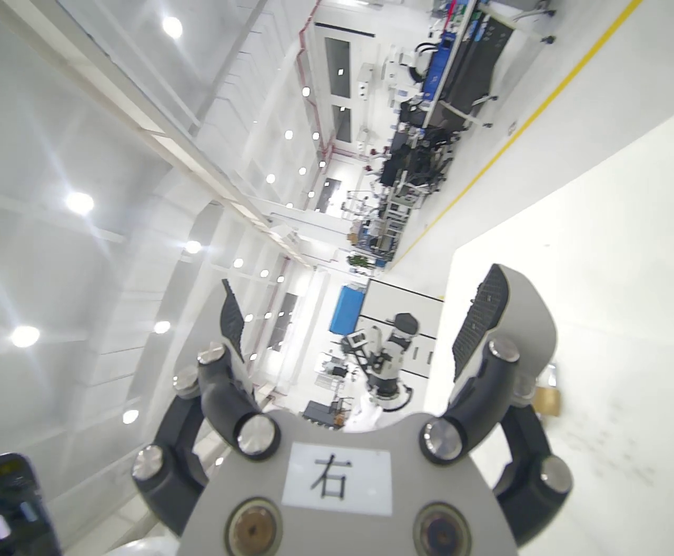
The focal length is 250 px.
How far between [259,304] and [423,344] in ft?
17.15

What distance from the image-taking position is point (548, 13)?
2.04 m

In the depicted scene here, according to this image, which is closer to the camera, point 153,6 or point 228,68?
point 153,6

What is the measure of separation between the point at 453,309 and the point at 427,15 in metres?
6.29

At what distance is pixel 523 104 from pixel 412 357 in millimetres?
2507

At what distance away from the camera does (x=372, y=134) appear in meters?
6.51

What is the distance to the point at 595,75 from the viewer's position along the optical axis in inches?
52.66

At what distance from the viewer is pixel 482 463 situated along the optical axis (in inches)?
16.08

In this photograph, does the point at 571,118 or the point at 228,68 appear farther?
the point at 228,68

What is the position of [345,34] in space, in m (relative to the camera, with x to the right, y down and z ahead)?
(-0.056, -4.793, 5.092)

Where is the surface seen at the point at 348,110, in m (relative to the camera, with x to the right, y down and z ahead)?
(0.054, -3.875, 6.374)

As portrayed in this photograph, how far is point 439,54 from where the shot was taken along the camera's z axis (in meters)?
2.39

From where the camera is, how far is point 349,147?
6.81 meters

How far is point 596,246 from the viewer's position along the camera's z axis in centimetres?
30.9

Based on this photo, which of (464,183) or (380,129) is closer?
(464,183)

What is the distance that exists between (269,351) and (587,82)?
7.06 metres

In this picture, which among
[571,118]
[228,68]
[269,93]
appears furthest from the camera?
[269,93]

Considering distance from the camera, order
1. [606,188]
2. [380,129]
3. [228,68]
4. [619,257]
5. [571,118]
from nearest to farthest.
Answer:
[619,257], [606,188], [571,118], [228,68], [380,129]

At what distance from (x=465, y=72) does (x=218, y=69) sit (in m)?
3.58

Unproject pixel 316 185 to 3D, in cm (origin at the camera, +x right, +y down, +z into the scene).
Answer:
(-80.3, -207.7, 678.0)

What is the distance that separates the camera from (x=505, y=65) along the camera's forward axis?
298.2 cm

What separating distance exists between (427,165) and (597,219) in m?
4.93

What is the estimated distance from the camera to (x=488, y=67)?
2443 millimetres
